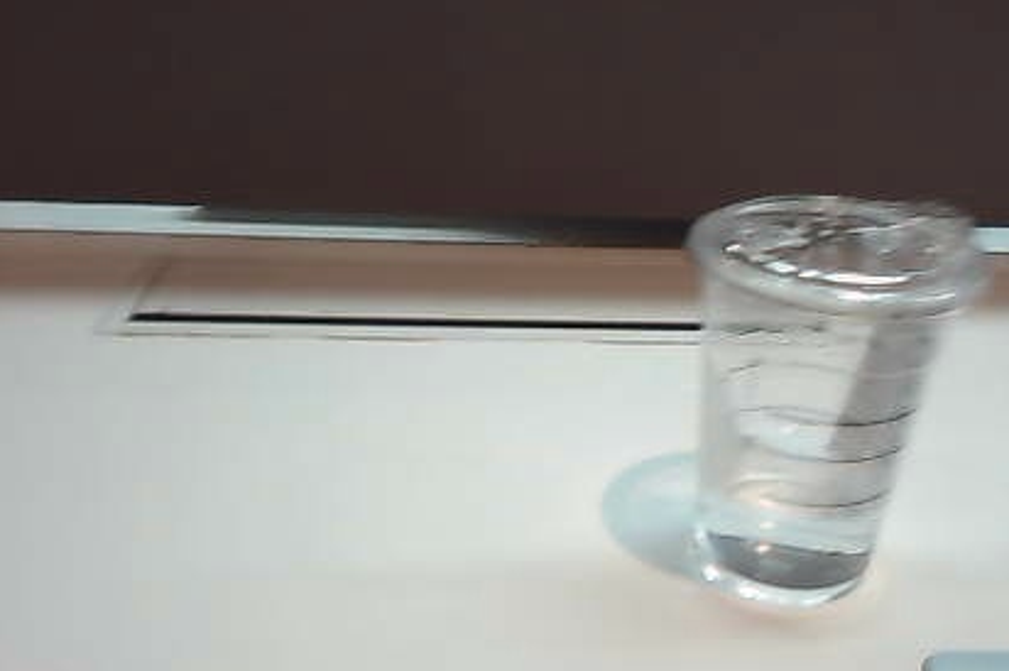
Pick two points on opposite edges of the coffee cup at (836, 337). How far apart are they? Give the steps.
Physical size: about 14.3 cm
Endpoints: (836, 197), (836, 598)
Size in pixels = 598 - 197 = 401 px
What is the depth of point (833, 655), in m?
0.377
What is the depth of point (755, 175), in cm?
69.9
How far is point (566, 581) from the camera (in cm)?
40.6
